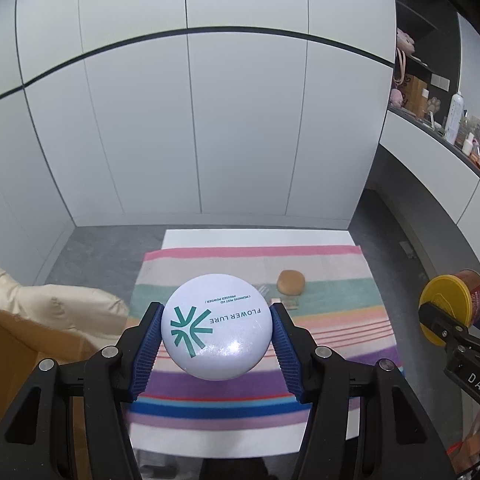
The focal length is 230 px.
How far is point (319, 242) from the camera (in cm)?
57.9
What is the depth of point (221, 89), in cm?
75.1
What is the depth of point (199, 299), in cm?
11.4
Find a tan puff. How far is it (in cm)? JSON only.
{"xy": [290, 282], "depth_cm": 48.3}
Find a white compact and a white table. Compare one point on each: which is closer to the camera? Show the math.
White compact: at (216, 326), depth ≈ 10.6 cm
White table: at (253, 237), depth ≈ 60.0 cm
Comparison: 10.6 < 60.0
Answer: white compact
